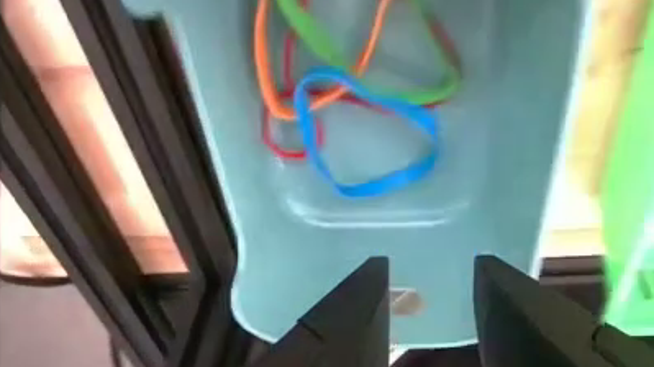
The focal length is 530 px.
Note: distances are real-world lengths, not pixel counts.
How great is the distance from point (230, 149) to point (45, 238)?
0.351 feet

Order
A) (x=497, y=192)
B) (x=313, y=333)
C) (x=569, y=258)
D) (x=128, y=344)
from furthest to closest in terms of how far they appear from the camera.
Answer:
1. (x=128, y=344)
2. (x=569, y=258)
3. (x=497, y=192)
4. (x=313, y=333)

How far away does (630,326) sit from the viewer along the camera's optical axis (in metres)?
0.18

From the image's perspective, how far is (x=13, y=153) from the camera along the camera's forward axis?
8.18 inches

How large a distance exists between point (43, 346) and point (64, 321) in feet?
0.12

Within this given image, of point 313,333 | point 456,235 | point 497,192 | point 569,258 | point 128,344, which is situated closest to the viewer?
point 313,333

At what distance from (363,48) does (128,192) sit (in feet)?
0.41

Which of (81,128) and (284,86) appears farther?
(81,128)

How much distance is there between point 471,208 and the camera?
219 millimetres

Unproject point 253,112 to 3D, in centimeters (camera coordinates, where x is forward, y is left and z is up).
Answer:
(19.7, 2.6, 2.6)

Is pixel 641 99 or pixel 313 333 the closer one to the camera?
pixel 313 333

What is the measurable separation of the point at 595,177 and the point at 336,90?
0.12 meters

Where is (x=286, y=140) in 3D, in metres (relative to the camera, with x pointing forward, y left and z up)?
(0.211, 0.015, 0.017)

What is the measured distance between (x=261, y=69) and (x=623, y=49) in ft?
0.42

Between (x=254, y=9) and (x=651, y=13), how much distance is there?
13.0cm

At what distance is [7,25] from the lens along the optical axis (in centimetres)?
19.6

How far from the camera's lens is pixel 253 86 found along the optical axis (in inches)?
7.64

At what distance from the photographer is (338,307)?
8.0 cm

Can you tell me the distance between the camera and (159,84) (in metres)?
0.18

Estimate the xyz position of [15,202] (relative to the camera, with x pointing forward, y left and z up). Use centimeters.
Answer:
(24.3, 13.3, -0.8)

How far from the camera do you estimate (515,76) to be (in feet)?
0.54

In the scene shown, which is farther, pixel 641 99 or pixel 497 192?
pixel 497 192

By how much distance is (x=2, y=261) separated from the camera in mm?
279
